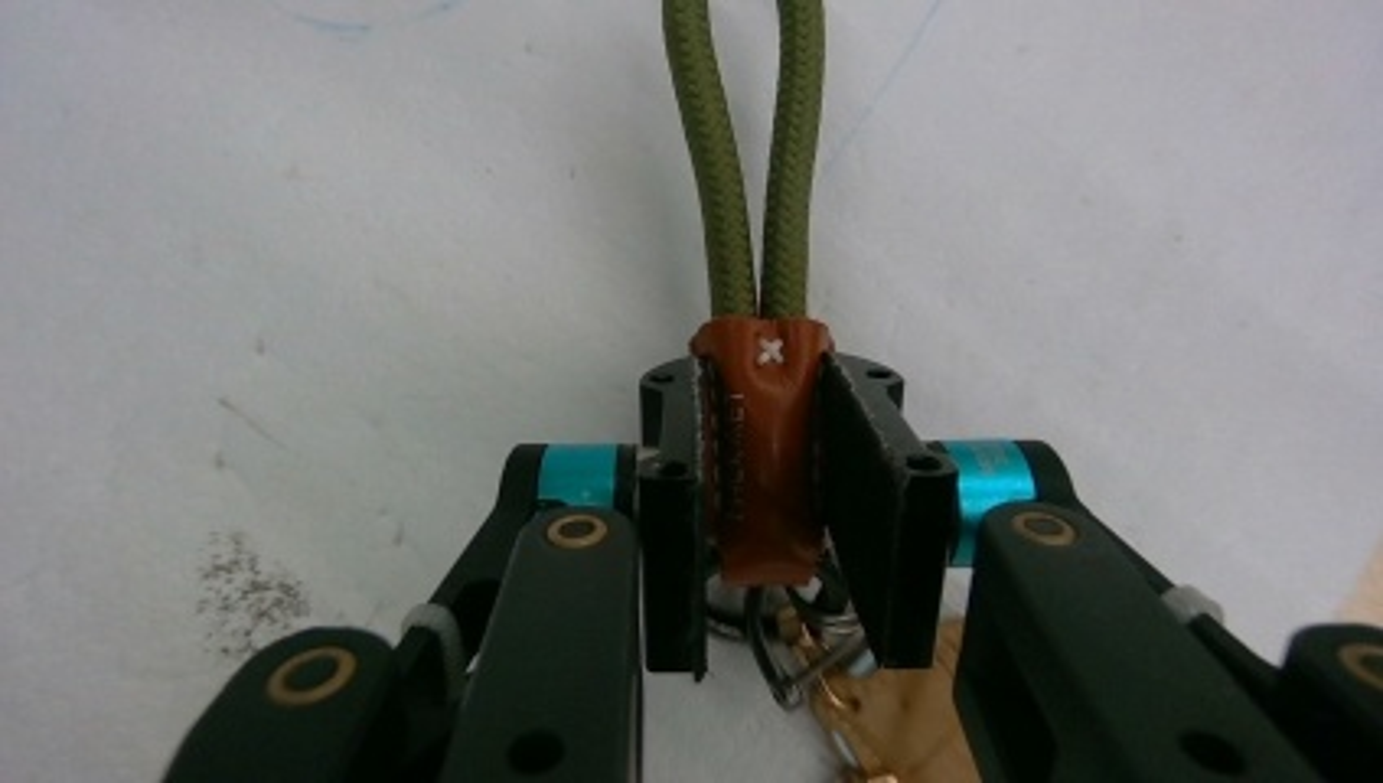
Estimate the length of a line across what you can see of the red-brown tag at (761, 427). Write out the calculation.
Real size ≈ 3.3 cm
Endpoints: (761, 321), (761, 582)
Size in pixels = 582 - 321 = 261 px
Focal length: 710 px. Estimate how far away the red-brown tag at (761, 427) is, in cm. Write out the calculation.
Depth = focal length * real size / size in pixels = 710 * 3.3 / 261 = 9.0 cm
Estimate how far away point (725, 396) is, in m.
0.09
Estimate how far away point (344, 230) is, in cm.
12.7
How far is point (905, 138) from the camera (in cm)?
13.3
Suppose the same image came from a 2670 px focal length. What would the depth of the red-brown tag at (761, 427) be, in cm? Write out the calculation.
Depth = focal length * real size / size in pixels = 2670 * 3.3 / 261 = 33.8 cm
